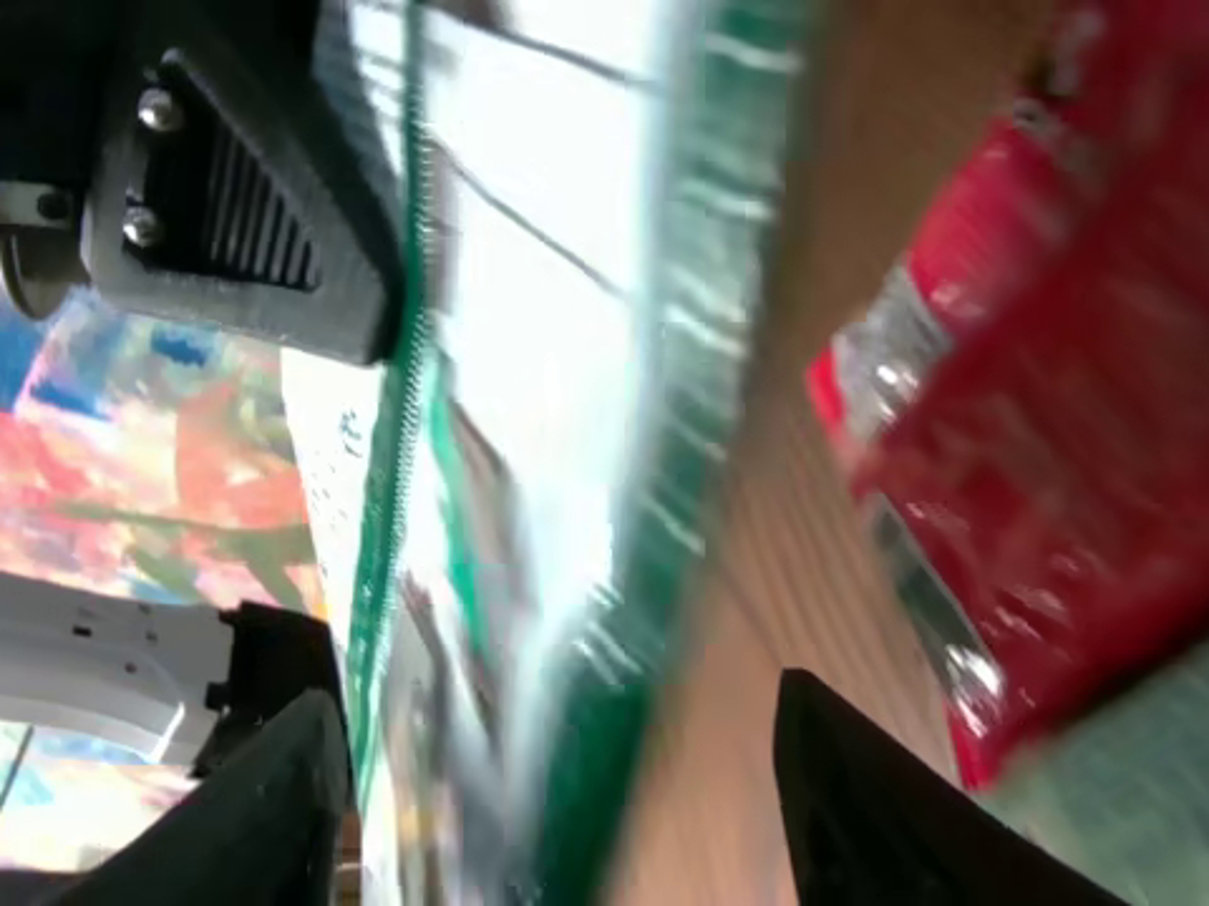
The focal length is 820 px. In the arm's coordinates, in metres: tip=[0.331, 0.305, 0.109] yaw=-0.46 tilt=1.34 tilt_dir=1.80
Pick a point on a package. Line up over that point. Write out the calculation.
Package: at (1101, 474)
Spot straight below the gripper: (1111, 768)
Offset right in the image ~ 0.014 m
Offset up in the image ~ 0.042 m
Image right, in the arm's axes = (cos(yaw), sin(yaw)) = (cos(-0.46), sin(-0.46)) = (0.896, -0.444)
Image up, in the arm's axes = (-sin(yaw), cos(yaw)) = (0.444, 0.896)
Move = offset right * image right + offset up * image up = 0.014 * (0.896, -0.444) + 0.042 * (0.444, 0.896) = (0.031, 0.031) m
Target = tip + move = (0.331, 0.305) + (0.031, 0.031) = (0.362, 0.336) m
Distance to move = sqrt(0.031**2 + 0.031**2) = 0.044 m
Lined up before moving (within 0.02 m)? 0.044 >= 0.02, so no
